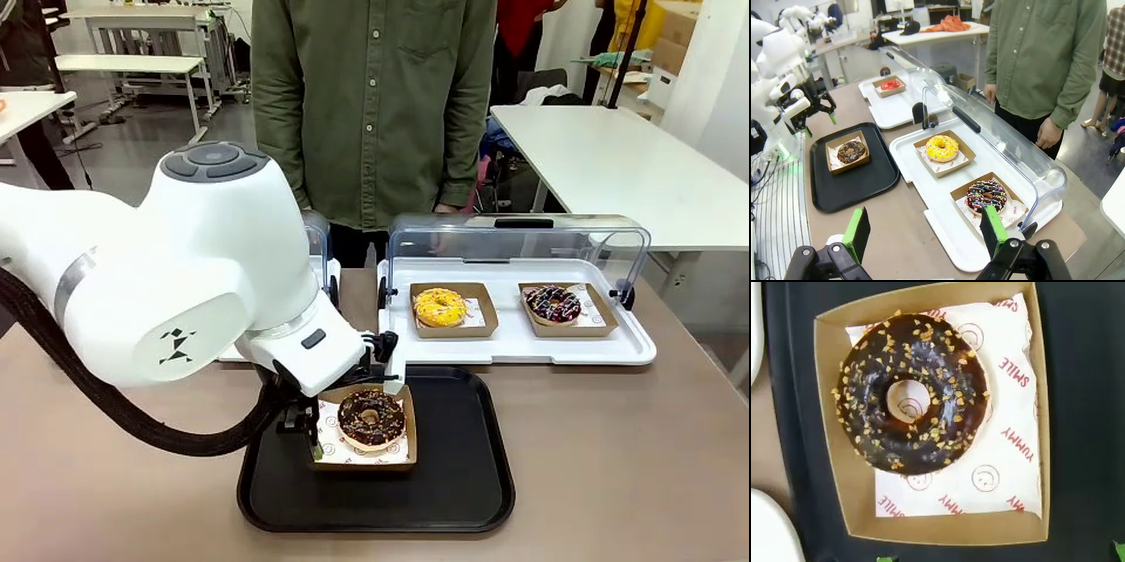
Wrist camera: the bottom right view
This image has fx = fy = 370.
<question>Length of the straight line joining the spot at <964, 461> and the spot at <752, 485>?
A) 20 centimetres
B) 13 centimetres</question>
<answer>A</answer>
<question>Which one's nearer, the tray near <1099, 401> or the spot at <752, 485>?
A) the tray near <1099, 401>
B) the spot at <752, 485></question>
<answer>A</answer>
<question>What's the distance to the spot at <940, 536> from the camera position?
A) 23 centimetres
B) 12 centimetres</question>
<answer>A</answer>
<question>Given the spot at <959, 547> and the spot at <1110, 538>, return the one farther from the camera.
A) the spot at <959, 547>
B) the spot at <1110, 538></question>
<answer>A</answer>
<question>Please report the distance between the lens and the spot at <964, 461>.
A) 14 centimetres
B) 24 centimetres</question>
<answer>B</answer>
